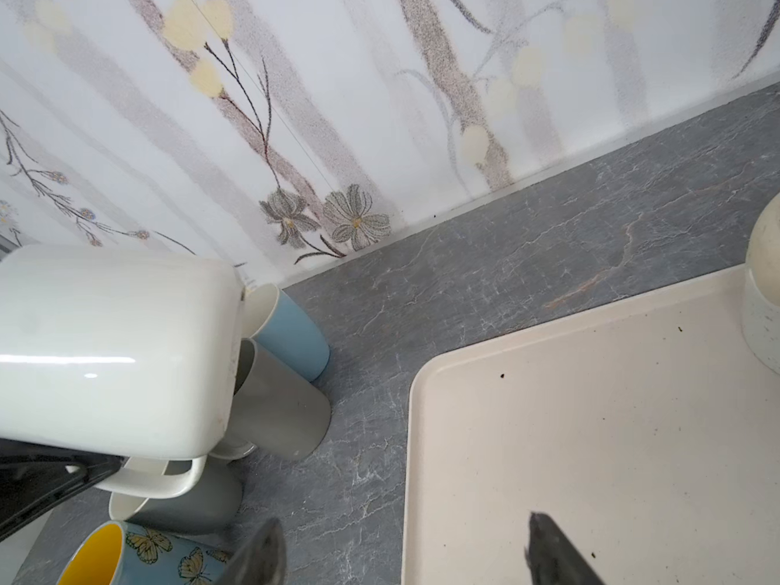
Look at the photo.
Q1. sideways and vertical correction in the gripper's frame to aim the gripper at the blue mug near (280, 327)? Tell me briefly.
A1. It's 129 mm left and 116 mm down.

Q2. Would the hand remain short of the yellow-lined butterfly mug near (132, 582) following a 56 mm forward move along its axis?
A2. yes

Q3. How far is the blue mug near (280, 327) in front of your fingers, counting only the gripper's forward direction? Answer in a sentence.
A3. The approach-axis offset between the TCP and the blue mug near (280, 327) is 315 mm.

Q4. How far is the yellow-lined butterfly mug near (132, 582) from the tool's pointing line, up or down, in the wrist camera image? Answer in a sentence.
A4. For the arm to point straight at the yellow-lined butterfly mug near (132, 582), its up/down shift in the gripper's own frame is 224 mm down.

